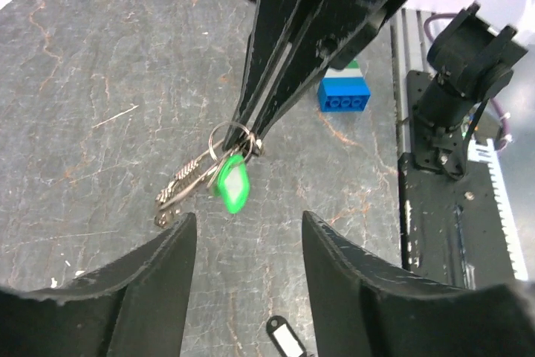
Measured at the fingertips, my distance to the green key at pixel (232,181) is 3 centimetres.
